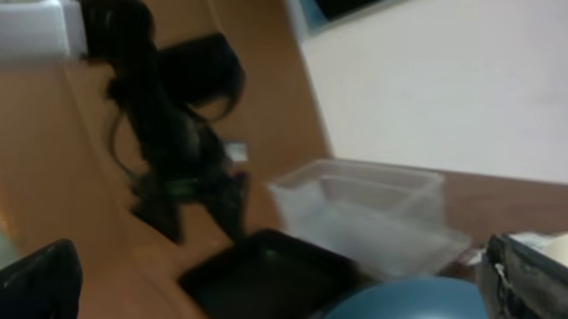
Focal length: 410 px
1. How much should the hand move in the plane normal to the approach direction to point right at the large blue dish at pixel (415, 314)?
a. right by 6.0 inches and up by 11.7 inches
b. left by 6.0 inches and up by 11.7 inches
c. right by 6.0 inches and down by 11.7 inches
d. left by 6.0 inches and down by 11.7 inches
c
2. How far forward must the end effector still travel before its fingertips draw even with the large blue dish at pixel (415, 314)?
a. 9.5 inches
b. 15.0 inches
a
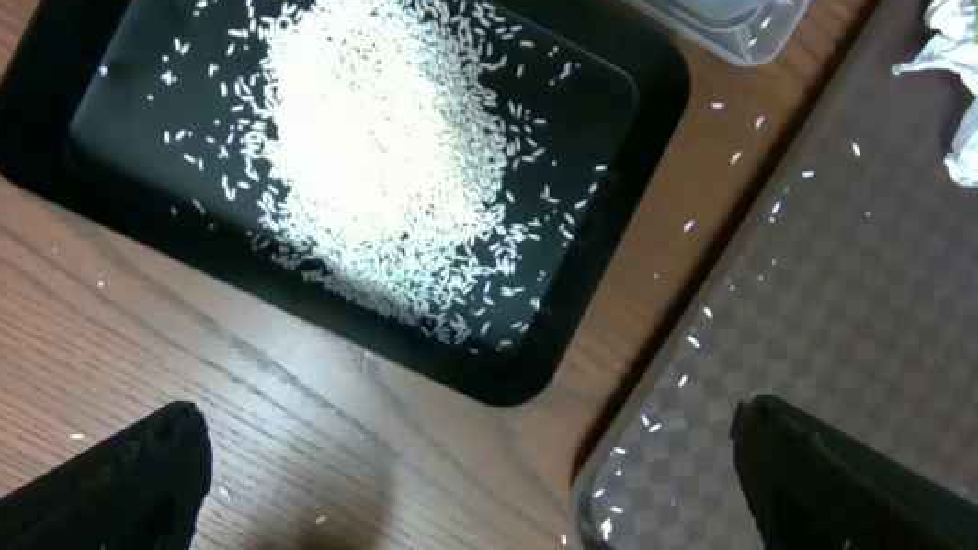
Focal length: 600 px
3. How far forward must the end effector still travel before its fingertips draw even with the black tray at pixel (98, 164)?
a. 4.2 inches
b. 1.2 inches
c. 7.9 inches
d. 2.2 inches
c
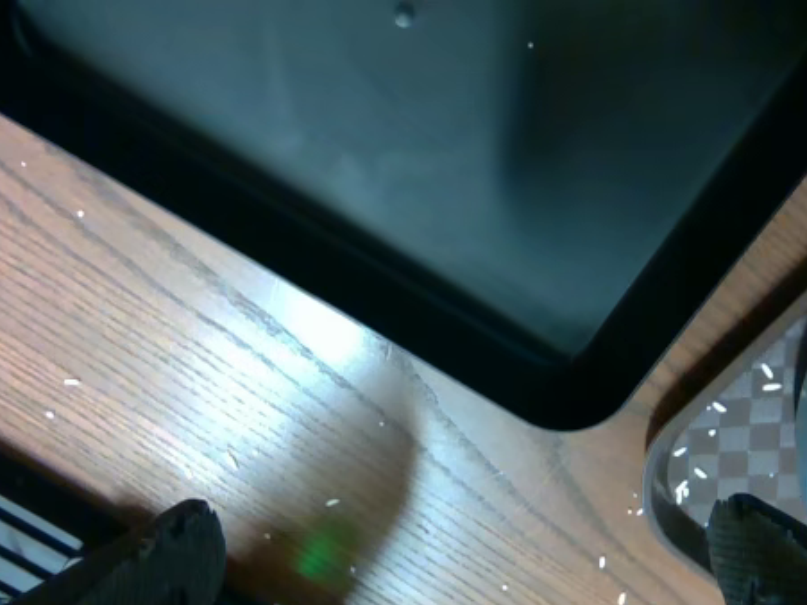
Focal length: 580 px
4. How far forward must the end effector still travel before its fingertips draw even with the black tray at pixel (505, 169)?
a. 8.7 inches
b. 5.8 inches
b
